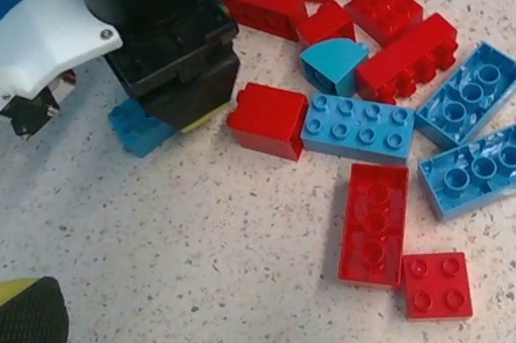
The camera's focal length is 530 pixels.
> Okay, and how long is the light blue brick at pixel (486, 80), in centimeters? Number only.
6.7
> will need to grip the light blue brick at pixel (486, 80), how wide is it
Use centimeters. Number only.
3.4
